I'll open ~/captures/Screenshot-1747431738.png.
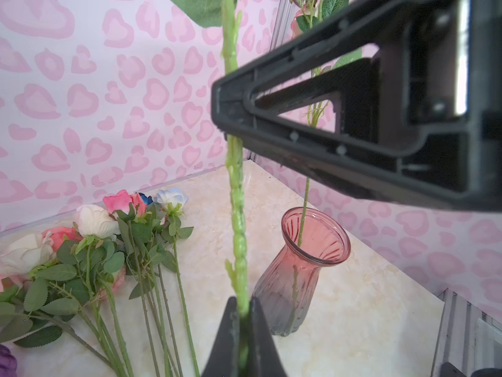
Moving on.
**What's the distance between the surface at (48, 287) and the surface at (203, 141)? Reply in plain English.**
In the real scene, the surface at (48, 287) and the surface at (203, 141) are separated by 51.4 centimeters, point to point.

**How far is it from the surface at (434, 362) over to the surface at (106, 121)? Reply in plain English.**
The Euclidean distance from the surface at (434, 362) to the surface at (106, 121) measures 83.6 centimeters.

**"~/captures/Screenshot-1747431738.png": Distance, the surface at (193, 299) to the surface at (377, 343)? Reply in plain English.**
The distance separating the surface at (193, 299) and the surface at (377, 343) is roughly 37.2 centimeters.

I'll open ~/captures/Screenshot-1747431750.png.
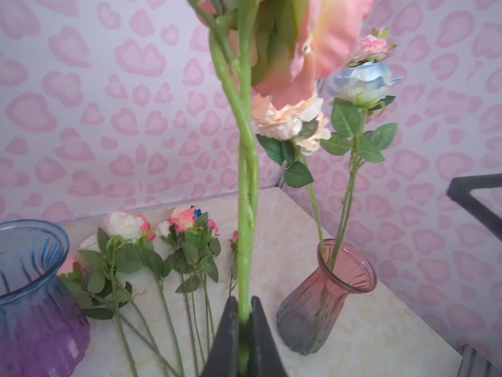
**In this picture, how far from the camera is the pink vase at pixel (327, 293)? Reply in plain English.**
The pink vase at pixel (327, 293) has a depth from the camera of 36.5 centimeters.

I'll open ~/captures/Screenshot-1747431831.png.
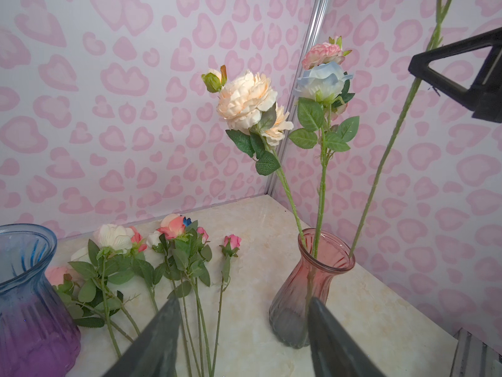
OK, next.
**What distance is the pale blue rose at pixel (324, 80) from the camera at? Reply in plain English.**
The estimated depth of the pale blue rose at pixel (324, 80) from the camera is 33.5 centimeters.

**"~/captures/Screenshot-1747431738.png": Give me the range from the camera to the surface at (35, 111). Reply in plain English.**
Looking through the camera, the surface at (35, 111) is about 38.7 centimeters away.

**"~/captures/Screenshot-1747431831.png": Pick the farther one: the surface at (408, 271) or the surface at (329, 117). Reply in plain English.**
Looking at the surface at (408, 271) and the surface at (329, 117), the one further back is the surface at (408, 271).

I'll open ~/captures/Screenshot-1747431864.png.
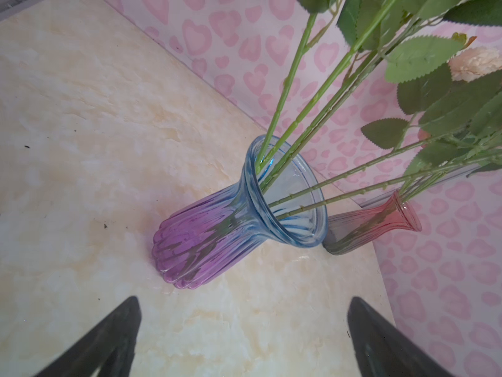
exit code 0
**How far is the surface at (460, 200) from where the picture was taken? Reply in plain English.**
The surface at (460, 200) lies at roughly 75.9 centimeters from the camera.

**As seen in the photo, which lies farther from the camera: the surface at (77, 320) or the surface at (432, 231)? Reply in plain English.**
Of the surface at (77, 320) and the surface at (432, 231), the one with the larger depth is the surface at (432, 231).

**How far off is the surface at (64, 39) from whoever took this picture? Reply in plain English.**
Measured from the camera, the surface at (64, 39) is 33.7 centimeters away.

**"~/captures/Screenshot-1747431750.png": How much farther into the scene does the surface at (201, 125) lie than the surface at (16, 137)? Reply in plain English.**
Relative to the camera, the surface at (201, 125) is deeper than the surface at (16, 137) by 22.9 centimeters.

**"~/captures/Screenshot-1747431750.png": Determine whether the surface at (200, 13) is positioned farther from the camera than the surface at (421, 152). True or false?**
false

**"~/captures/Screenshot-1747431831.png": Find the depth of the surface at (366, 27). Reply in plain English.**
Relative to the camera, the surface at (366, 27) sits at a depth of 66.1 centimeters.

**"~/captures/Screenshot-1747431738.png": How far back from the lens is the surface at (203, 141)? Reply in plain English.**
From where the picture was taken, the surface at (203, 141) is about 71.2 centimeters away.

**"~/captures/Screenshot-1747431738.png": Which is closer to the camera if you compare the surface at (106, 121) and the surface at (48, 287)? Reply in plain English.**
Of the surface at (106, 121) and the surface at (48, 287), the shallower in depth is the surface at (48, 287).

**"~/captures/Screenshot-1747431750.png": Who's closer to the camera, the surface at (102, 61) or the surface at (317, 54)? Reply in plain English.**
The surface at (102, 61) and the surface at (317, 54) differ in depth, and the closer of them is the surface at (317, 54).

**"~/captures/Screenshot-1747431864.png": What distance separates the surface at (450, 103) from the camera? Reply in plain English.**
The surface at (450, 103) appears at a camera distance of 19.0 centimeters.

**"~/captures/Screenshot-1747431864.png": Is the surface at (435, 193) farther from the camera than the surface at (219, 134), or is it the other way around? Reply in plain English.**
Between the surface at (435, 193) and the surface at (219, 134), the one lying at greater depth is the surface at (435, 193).

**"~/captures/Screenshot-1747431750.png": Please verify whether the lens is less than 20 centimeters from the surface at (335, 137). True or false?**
false

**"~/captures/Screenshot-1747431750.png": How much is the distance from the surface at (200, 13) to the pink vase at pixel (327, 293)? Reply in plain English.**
The estimated distance from the pink vase at pixel (327, 293) to the surface at (200, 13) is 39.9 centimeters.

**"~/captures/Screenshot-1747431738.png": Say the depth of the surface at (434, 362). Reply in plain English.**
The distance between the camera and the surface at (434, 362) comes out to 42.3 centimeters.

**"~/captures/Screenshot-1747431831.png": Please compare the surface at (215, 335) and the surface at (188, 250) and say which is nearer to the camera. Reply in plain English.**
Weighing the surface at (215, 335) against the surface at (188, 250) for camera distance, the nearer is the surface at (215, 335).

